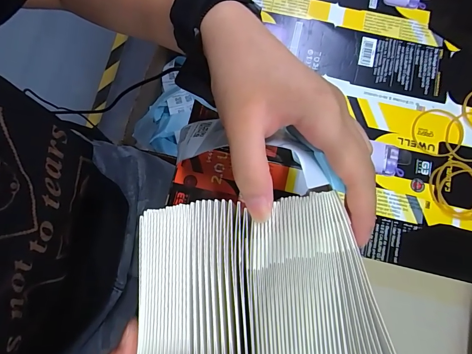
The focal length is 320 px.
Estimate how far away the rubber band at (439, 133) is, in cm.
29.5
